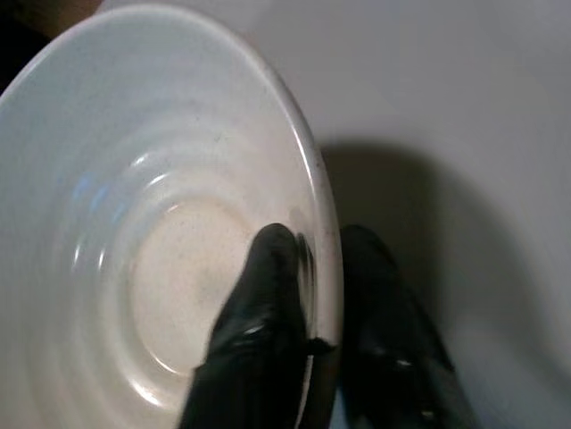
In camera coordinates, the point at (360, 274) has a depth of 0.069m.
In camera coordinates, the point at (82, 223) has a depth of 0.158m.
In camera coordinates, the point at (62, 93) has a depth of 0.142m.
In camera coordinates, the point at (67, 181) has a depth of 0.154m.
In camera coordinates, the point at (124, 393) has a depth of 0.142m.
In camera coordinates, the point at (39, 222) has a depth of 0.155m.
